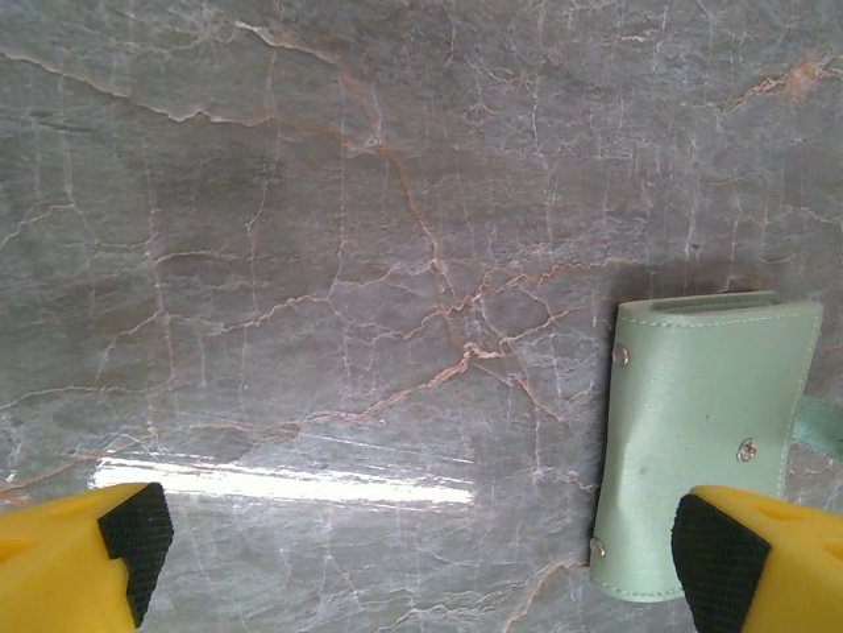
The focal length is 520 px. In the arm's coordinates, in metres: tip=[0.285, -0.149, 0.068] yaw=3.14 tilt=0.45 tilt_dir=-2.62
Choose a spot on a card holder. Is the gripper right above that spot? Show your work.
Card holder: pixel (705, 442)
Where the gripper would land: (344, 398)
Gap right in the image ≈ 0.118 m
Gap up in the image ≈ -0.028 m
Image right, in the arm's axes = (cos(yaw), sin(yaw)) = (cos(3.14), sin(3.14)) = (-1.000, 0.002)
Image up, in the arm's axes = (-sin(yaw), cos(yaw)) = (-0.002, -1.000)
Move = gap right × image right + gap up × image up = 0.118 × (-1.000, 0.002) + (-0.028) × (-0.002, -1.000) = (-0.118, 0.028) m
New position = tip + move = (0.285, -0.149) + (-0.118, 0.028) = (0.167, -0.121) m
Distance to move = √((-0.118)² + 0.028²) = 0.121 m
Lined up (within 0.02 m)? 0.121 ≥ 0.02, so no
